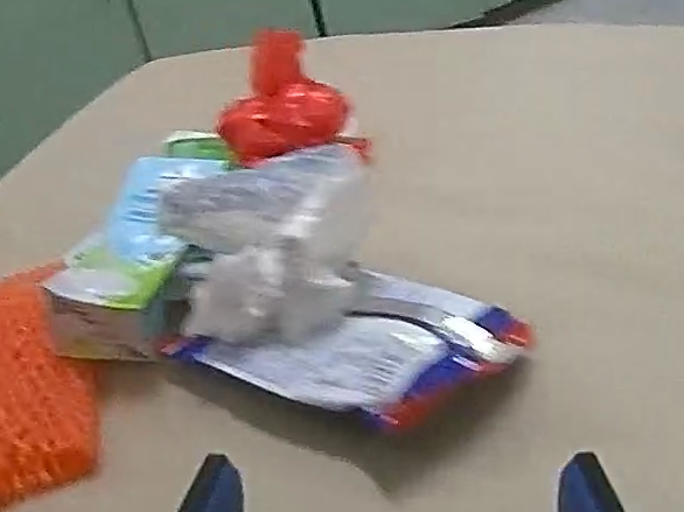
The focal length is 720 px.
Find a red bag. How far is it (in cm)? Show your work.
Pixel: (284, 105)
Edge pixels: (225, 142), (311, 77)
Size in pixels = sqrt((311 - 225)^2 + (142 - 77)^2) = 108 px
Physical size ≈ 5.6 cm
Depth = focal length * physical size / size in pixels = 720 * 5.6 / 108 = 37.3 cm
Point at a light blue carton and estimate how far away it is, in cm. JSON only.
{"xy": [120, 280], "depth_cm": 26.7}
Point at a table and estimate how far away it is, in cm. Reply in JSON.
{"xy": [634, 233], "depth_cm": 28.8}
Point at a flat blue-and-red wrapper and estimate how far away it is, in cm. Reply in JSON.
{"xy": [365, 356], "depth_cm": 23.6}
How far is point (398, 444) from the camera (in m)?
0.229
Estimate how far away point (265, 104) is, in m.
0.362
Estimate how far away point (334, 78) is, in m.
0.480
